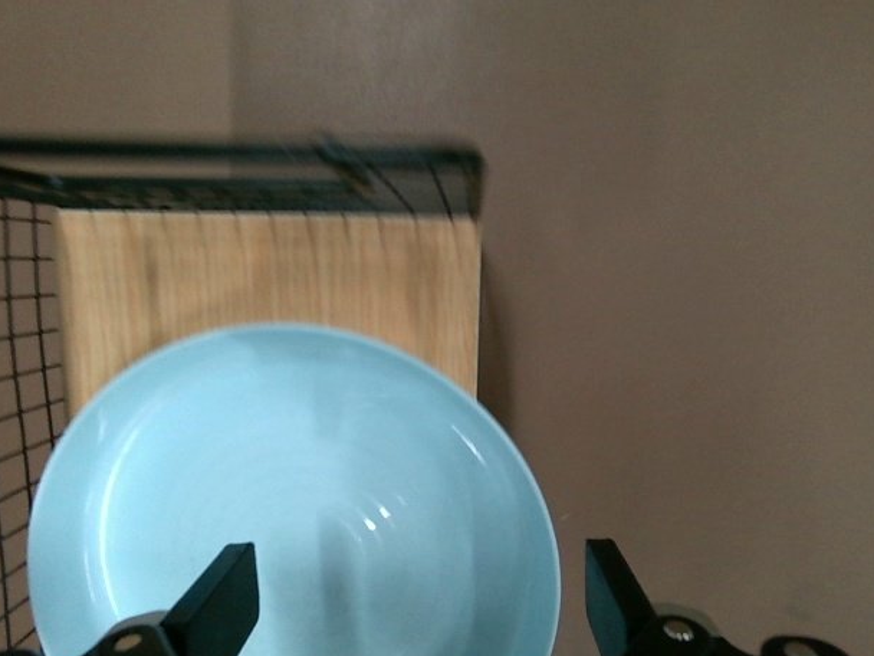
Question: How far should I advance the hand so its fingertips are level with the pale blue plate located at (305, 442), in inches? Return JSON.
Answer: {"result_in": 1.6}

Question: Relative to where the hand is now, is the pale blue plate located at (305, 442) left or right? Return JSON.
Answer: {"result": "left"}

